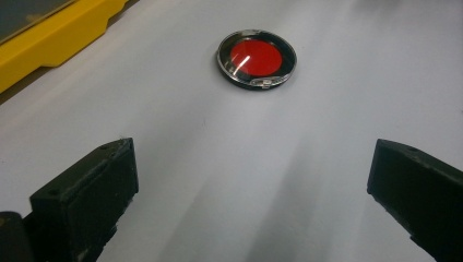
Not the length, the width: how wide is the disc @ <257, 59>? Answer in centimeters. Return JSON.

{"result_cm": 6}

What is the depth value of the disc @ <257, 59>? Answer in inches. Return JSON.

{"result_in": 7}

